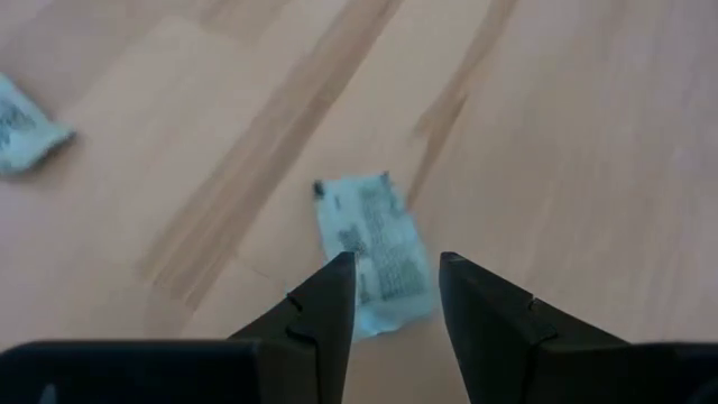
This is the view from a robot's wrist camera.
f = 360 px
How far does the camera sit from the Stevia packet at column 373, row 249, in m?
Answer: ~0.123 m
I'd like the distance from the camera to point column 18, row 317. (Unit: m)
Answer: ~0.116 m
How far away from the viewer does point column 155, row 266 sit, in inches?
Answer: ~4.8 in
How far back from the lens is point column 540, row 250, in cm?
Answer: ~12.6 cm
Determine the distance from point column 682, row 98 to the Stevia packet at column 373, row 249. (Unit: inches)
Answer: ~5.8 in
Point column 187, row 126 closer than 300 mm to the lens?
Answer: yes
